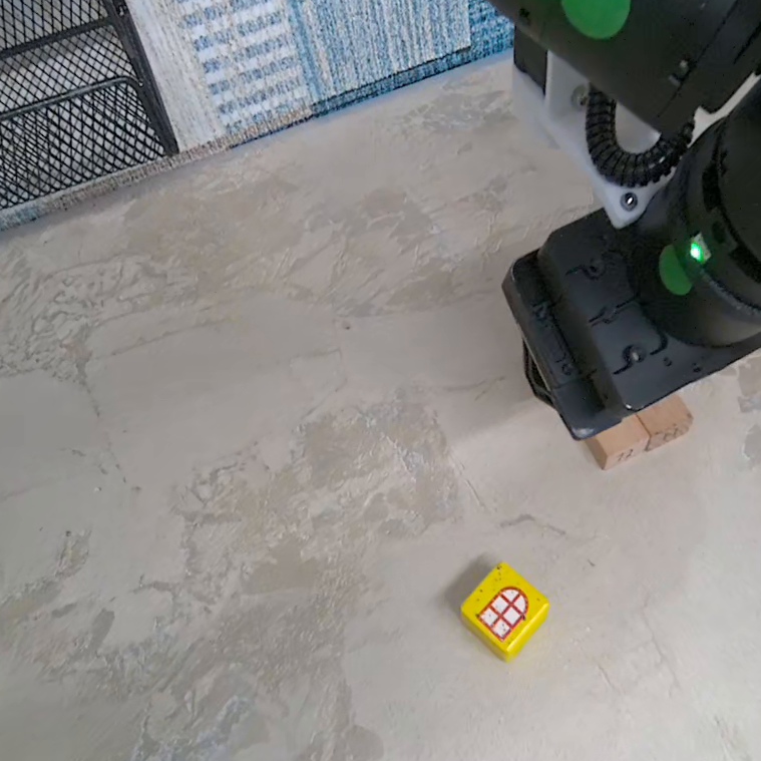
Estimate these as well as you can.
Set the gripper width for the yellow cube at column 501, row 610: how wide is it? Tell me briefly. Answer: Just about 3.0 cm.
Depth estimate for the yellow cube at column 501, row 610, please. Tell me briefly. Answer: Depth: 29.6 cm.
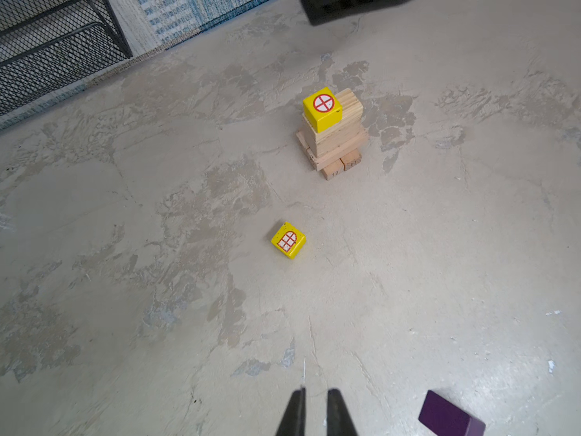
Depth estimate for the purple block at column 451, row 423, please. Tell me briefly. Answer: Depth: 23.9 cm.
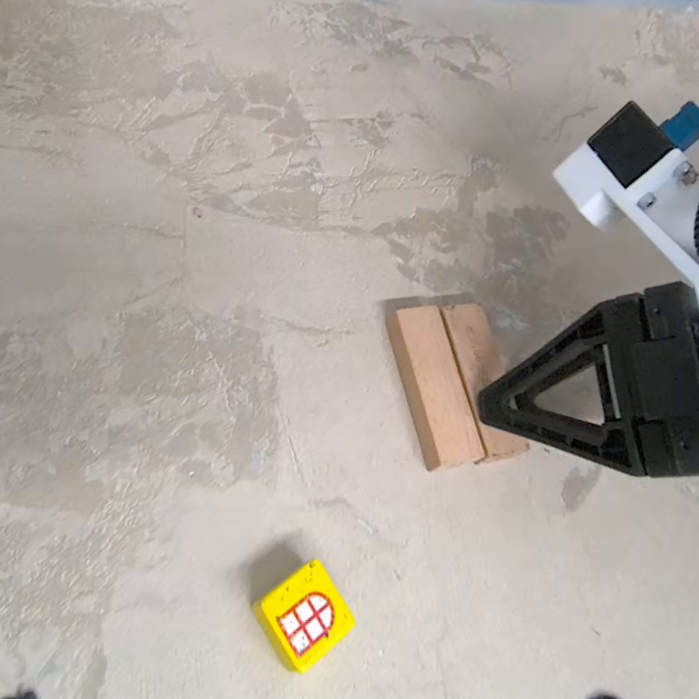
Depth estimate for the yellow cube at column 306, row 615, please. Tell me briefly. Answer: Depth: 25.9 cm.
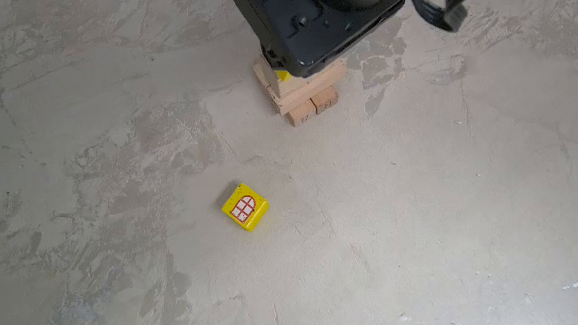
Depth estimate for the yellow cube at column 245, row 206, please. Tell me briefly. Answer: Depth: 28.4 cm.
